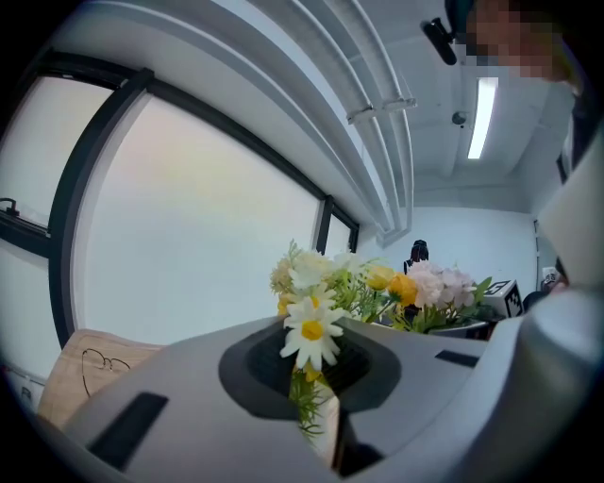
If I'm looking through this camera, how far away is the white daisy at (310, 333)?
3.2 inches

Please tell me the depth of the spot at pixel (310, 234) as seen from the camera.
48.5 inches

The white daisy at (310, 333) from the spot at pixel (273, 180), distance?
37.6 inches

In this picture, how far from the camera is the spot at pixel (415, 230)?
82.9 inches

What's the depth of the spot at pixel (320, 161) in this frame?
33.2 inches

How much distance separates the camera from the spot at pixel (273, 180)?
35.1 inches

